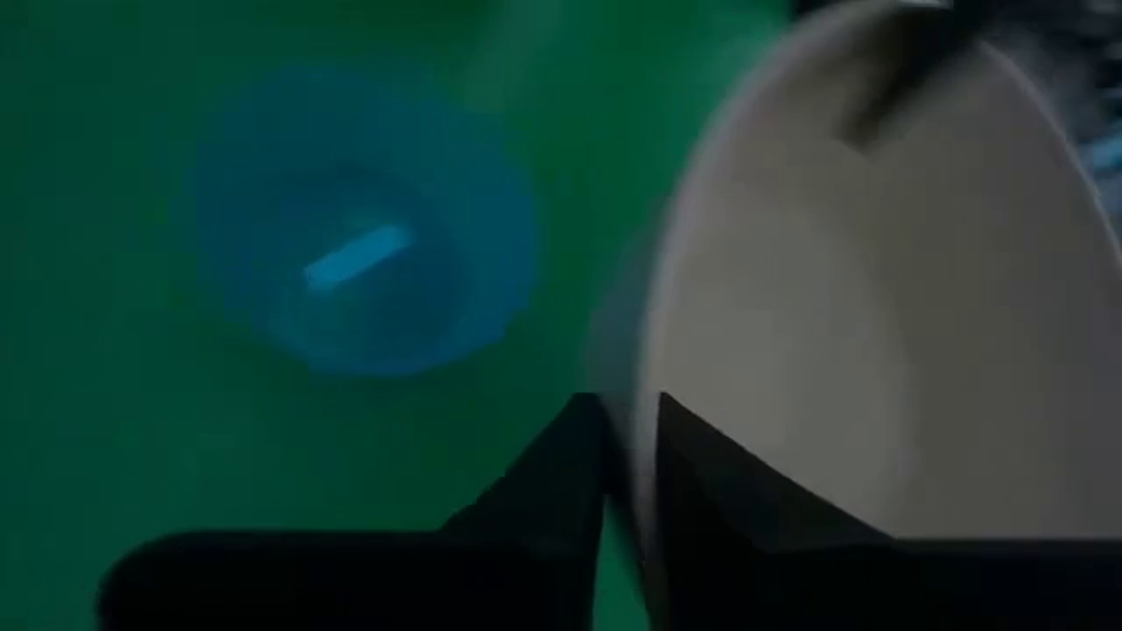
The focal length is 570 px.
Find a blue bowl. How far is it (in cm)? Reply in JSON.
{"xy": [363, 195], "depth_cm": 23.6}
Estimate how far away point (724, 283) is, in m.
0.138
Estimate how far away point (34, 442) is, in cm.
16.5
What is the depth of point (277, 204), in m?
0.219
